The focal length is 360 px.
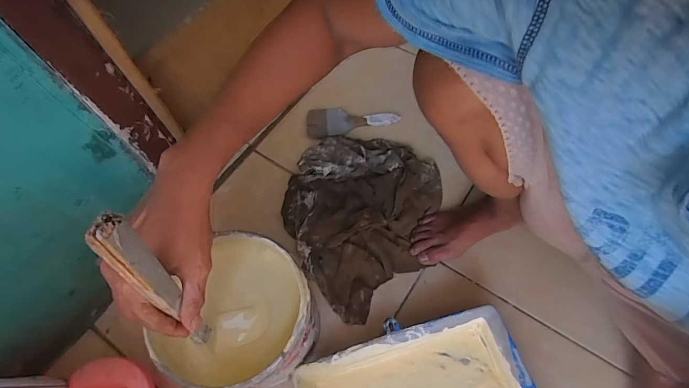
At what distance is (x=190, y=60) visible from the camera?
581mm

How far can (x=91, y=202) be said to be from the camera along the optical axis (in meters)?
0.483

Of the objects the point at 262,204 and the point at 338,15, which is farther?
the point at 262,204

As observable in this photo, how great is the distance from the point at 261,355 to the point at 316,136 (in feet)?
1.415

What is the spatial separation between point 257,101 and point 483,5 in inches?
7.44

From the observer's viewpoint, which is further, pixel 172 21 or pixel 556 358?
pixel 172 21

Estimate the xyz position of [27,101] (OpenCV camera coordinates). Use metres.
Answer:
(-0.317, -0.092, 0.362)

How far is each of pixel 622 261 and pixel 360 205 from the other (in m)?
0.410

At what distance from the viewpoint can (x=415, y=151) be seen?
697 millimetres

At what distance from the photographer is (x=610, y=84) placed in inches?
7.86

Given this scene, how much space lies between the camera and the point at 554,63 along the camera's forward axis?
195 mm

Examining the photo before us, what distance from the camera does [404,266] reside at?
0.587 m

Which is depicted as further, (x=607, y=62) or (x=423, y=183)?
(x=423, y=183)

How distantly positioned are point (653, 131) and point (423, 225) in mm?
420

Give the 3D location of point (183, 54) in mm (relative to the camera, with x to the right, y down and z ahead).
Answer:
(-251, -218, 567)

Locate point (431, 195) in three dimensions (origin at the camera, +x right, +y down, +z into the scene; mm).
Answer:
(156, 2, 648)

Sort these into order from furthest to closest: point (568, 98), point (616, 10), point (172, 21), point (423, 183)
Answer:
point (172, 21)
point (423, 183)
point (568, 98)
point (616, 10)

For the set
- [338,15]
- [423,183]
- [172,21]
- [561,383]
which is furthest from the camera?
[172,21]

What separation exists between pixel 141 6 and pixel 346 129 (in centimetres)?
123.5

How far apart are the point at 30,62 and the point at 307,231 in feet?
1.326

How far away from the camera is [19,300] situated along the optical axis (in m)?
0.461

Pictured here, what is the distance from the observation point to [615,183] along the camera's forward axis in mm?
239

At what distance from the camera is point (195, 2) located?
1442 millimetres
